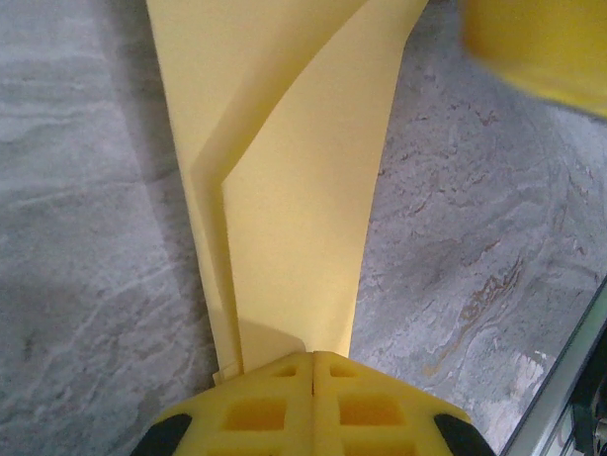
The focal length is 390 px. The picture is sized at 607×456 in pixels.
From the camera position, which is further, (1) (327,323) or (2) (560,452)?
(2) (560,452)

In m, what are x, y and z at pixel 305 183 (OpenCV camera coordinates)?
(0.001, -0.010, 0.083)

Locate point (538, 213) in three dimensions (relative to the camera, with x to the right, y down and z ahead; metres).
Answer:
(0.106, -0.007, 0.173)

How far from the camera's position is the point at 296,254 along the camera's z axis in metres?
0.084

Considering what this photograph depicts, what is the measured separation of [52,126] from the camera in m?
0.057

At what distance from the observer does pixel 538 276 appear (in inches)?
7.16

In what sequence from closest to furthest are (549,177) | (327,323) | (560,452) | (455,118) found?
(327,323)
(455,118)
(549,177)
(560,452)

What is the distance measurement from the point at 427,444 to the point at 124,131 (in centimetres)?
6.8

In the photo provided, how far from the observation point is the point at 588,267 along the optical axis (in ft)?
0.758

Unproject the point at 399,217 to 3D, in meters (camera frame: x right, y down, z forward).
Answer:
(0.028, -0.003, 0.111)

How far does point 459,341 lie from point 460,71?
9.4 centimetres

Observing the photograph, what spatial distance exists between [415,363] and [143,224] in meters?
0.097

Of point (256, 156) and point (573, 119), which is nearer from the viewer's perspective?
point (256, 156)

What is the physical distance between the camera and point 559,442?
0.236 m

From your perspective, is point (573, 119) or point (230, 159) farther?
point (573, 119)

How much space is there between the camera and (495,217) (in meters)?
0.148

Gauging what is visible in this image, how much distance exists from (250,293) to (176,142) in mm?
32

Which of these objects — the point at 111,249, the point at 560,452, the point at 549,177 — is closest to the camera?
the point at 111,249

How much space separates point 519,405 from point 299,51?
194mm

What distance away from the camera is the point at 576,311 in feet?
0.740

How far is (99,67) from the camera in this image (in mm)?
60

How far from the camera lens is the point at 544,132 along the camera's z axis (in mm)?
167

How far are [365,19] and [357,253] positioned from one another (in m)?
0.055
